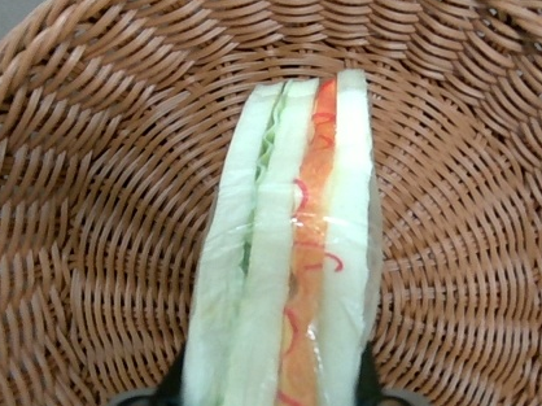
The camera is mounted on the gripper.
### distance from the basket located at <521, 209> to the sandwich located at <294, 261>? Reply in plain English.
The 3D distance between the basket located at <521, 209> and the sandwich located at <294, 261> comes to 12.6 centimetres.

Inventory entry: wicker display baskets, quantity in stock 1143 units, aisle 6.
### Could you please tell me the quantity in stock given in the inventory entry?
The quantity in stock is 1143 units.

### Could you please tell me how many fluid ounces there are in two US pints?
There are 32 US fluid ounces in two US pints.

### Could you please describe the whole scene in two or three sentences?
A sandwich made with white bread, in clear plastic wrapping, is seen against the inside of a brown woven basket. Green and orange layers of filling show between the slices of bread, and the wrapper has small red curved markings. Dark parts that look like gripper fingers are partly visible at the bottom edge.

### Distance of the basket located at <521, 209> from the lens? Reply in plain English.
The camera depth at the basket located at <521, 209> is 21.1 centimetres.

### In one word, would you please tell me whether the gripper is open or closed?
Open

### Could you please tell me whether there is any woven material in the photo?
Yes, there is woven material in the photo.

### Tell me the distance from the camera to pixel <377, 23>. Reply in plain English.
The z-distance from the camera to pixel <377, 23> is 19.6 centimetres.

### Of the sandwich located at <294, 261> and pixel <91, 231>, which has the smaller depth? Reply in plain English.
Of the sandwich located at <294, 261> and pixel <91, 231>, the lower depth value goes to the sandwich located at <294, 261>.

